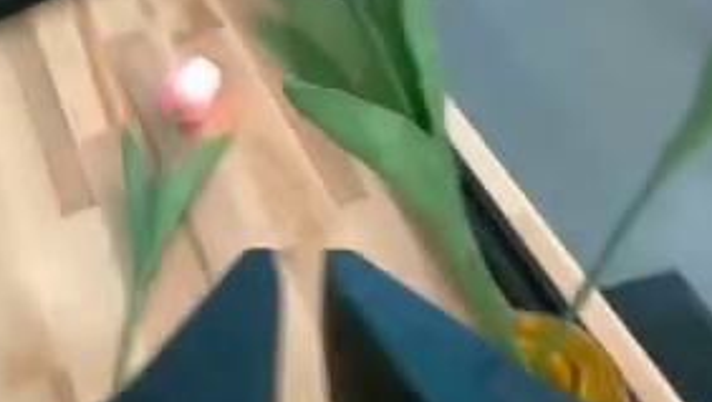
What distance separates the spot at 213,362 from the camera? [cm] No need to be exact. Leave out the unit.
7
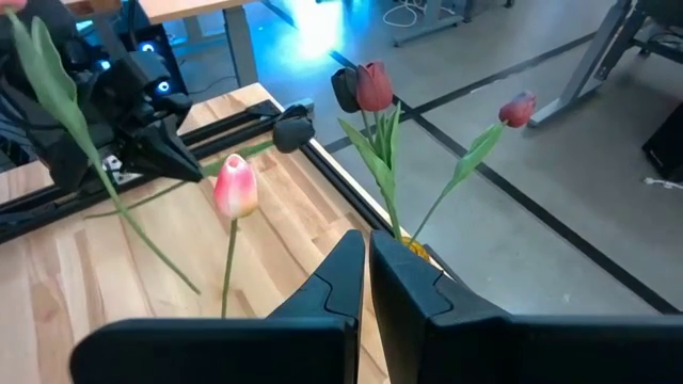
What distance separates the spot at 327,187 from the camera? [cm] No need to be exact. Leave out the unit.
65
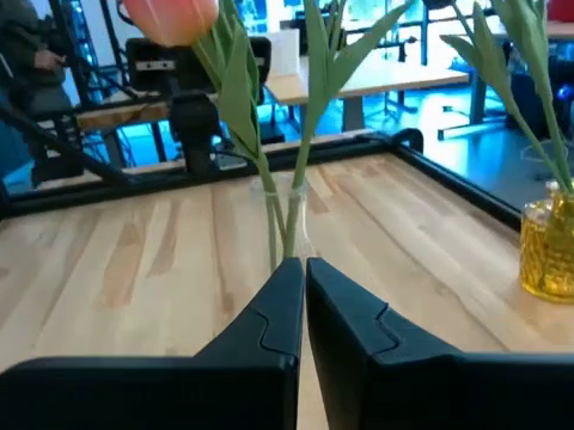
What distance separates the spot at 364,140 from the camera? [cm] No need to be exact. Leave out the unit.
80
